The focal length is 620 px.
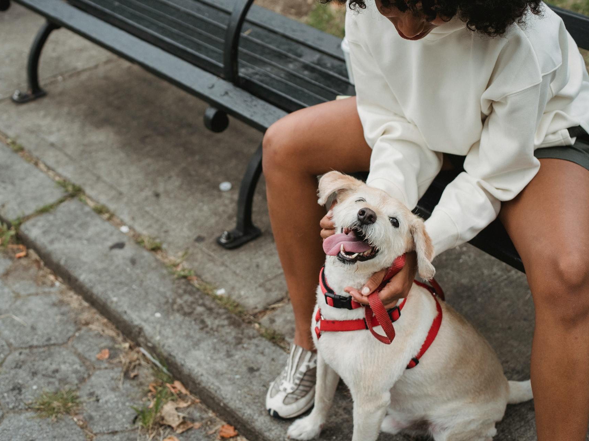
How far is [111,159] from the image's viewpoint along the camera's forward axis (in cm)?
350

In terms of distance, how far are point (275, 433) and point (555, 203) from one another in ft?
3.91

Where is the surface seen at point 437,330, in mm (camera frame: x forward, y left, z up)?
(1822, -424, -327)

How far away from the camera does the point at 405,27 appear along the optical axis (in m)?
1.60

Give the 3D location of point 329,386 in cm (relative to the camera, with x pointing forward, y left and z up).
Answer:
(204, -12, -55)

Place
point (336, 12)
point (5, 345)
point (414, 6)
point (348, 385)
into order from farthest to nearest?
point (336, 12) > point (5, 345) > point (348, 385) > point (414, 6)

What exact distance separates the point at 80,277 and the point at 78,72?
2132mm

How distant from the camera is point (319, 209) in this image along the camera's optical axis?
2.11m

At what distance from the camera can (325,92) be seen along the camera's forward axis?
106 inches

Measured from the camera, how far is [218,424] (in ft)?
7.38

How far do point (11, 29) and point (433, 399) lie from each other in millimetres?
4461

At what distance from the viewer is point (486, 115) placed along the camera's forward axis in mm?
1826

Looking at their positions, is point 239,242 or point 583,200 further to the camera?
point 239,242

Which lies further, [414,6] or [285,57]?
[285,57]

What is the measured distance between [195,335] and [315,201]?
2.59ft

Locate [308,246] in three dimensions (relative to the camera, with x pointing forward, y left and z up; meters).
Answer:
(2.13, -0.05, -0.09)

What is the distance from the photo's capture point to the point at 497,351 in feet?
7.81

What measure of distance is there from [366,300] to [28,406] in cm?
140

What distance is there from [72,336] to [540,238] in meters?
1.89

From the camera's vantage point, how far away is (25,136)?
3660mm

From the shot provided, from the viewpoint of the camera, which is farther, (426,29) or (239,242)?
(239,242)

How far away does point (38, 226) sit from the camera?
3016mm

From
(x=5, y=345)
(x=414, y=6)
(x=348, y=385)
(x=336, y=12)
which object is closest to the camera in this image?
(x=414, y=6)
